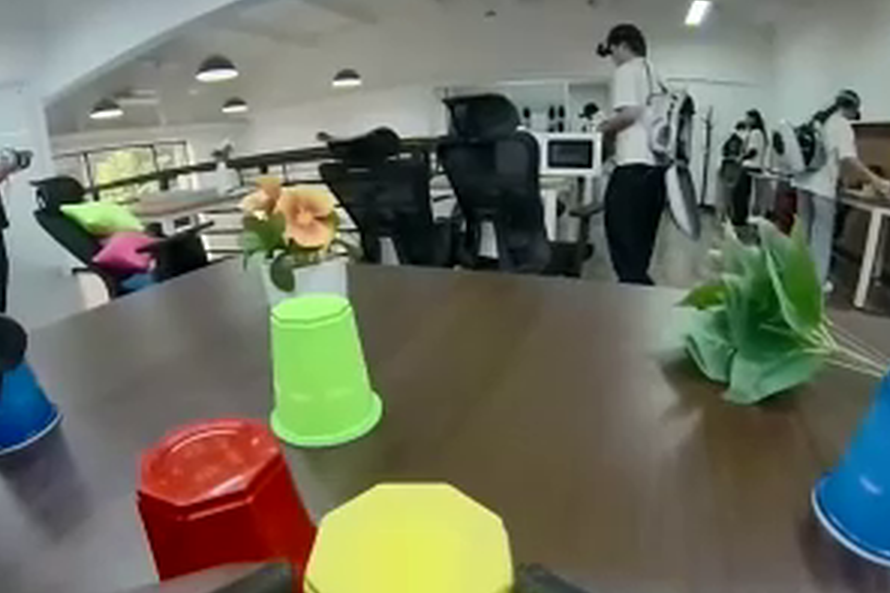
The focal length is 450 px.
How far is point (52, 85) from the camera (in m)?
3.701
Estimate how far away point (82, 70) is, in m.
3.458
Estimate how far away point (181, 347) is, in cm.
43.2
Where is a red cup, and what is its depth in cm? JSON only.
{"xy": [214, 483], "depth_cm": 12.5}
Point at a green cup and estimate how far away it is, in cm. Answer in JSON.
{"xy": [323, 392], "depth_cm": 26.5}
